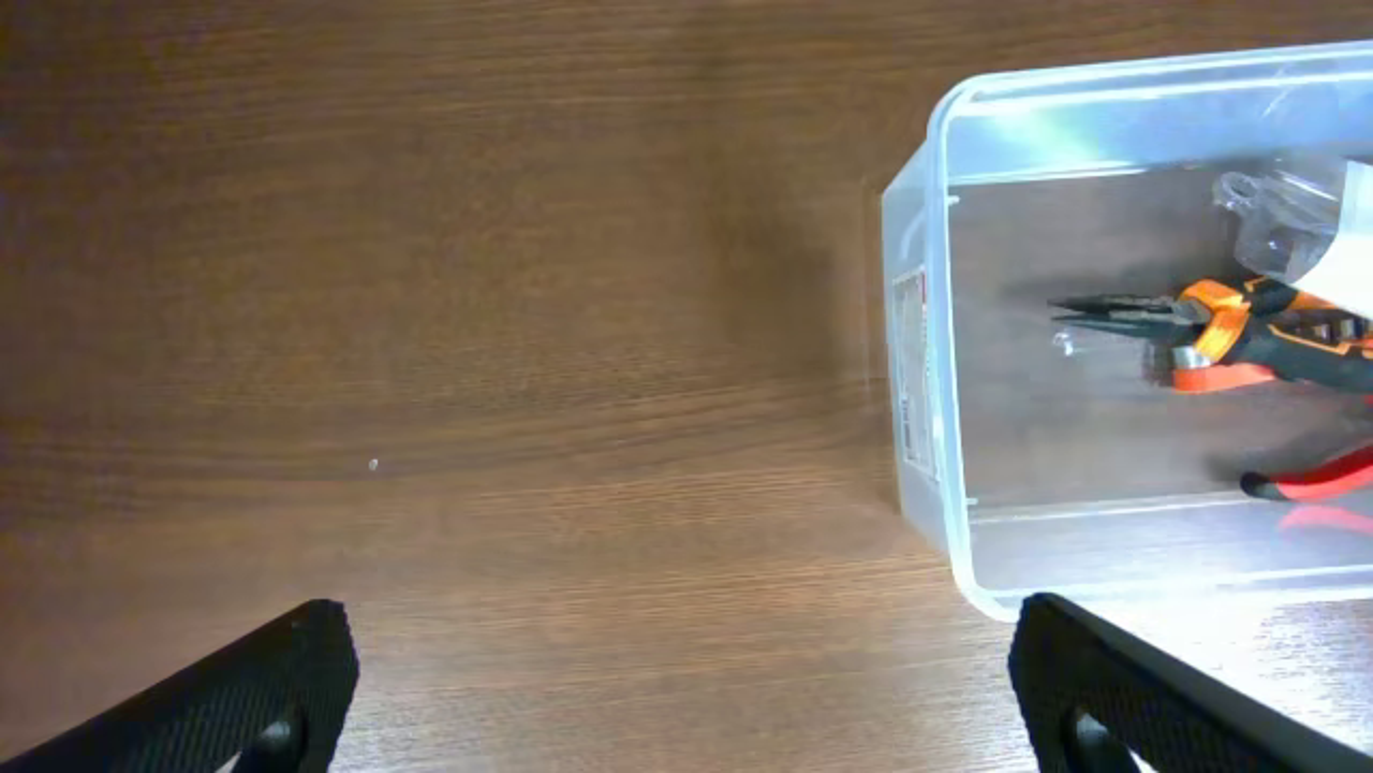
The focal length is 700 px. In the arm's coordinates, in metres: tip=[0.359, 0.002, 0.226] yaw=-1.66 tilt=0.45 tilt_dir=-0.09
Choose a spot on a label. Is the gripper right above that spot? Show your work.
Label: pixel (1337, 280)
Spot straight below the gripper: (688, 458)
Gap right in the image ≈ 0.267 m
Gap up in the image ≈ 0.080 m
Image right, in the arm's axes = (cos(yaw), sin(yaw)) = (cos(-1.66), sin(-1.66)) = (-0.089, -0.996)
Image up, in the arm's axes = (-sin(yaw), cos(yaw)) = (0.996, -0.089)
Move = gap right × image right + gap up × image up = 0.267 × (-0.089, -0.996) + 0.080 × (0.996, -0.089) = (0.056, -0.273) m
Goal = tip + move = (0.359, 0.002) + (0.056, -0.273) = (0.415, -0.271) m
Length of the move = √(0.056² + (-0.273)²) = 0.279 m
Lined up (within 0.02 m)? 0.279 ≥ 0.02, so no
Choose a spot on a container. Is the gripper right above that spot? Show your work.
Container: pixel (1069, 464)
Spot straight below the gripper: (688, 458)
Gap right in the image ≈ 0.182 m
Gap up in the image ≈ -0.002 m
Image right, in the arm's axes = (cos(yaw), sin(yaw)) = (cos(-1.66), sin(-1.66)) = (-0.089, -0.996)
Image up, in the arm's axes = (-sin(yaw), cos(yaw)) = (0.996, -0.089)
Move = gap right × image right + gap up × image up = 0.182 × (-0.089, -0.996) + (-0.002) × (0.996, -0.089) = (-0.018, -0.181) m
Goal = tip + move = (0.359, 0.002) + (-0.018, -0.181) = (0.341, -0.179) m
Length of the move = √((-0.018)² + (-0.181)²) = 0.182 m
Lined up (within 0.02 m)? 0.182 ≥ 0.02, so no
